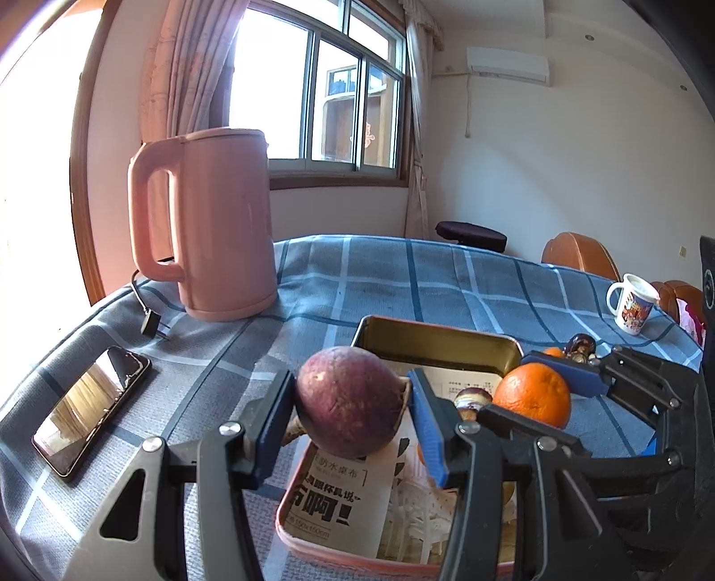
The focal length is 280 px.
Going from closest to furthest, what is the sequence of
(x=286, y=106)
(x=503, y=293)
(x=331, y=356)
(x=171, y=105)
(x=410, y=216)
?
(x=331, y=356) < (x=503, y=293) < (x=171, y=105) < (x=286, y=106) < (x=410, y=216)

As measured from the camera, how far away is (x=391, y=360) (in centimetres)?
25.9

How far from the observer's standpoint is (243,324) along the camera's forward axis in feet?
0.99

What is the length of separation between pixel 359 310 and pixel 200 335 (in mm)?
194

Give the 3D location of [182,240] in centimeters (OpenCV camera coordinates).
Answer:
(-19.0, -7.5, 26.4)

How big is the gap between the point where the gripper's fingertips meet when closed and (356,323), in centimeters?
18.3

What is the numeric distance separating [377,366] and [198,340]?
0.23 m

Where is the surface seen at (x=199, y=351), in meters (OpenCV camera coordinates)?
(-0.153, 0.046, 0.246)

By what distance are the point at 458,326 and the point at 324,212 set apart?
51.85 inches

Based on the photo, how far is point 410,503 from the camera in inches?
5.22

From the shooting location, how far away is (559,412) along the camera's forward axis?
0.309ft

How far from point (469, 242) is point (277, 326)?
1972mm

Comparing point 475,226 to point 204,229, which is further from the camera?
point 475,226

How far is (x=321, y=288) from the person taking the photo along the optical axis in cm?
37.9

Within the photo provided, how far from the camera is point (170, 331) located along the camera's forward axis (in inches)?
10.83

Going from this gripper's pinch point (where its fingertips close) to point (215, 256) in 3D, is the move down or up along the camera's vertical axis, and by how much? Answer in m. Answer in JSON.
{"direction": "up", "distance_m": 0.091}

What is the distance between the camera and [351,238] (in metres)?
0.44

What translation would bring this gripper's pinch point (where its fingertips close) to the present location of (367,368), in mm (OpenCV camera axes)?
(7, -11, -26)

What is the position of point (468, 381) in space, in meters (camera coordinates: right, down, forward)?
(0.112, 0.071, 0.233)

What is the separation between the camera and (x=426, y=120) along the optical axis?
1907 mm

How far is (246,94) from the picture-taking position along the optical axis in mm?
895

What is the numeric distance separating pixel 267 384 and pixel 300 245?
0.28m

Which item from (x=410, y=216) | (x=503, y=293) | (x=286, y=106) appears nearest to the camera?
(x=503, y=293)

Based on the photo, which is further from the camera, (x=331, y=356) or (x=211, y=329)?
(x=211, y=329)

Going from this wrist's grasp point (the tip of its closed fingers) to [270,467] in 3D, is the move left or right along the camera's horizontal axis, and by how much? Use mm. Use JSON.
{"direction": "left", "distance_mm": 26}

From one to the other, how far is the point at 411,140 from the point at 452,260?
2.13 metres

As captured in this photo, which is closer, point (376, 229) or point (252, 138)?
point (252, 138)
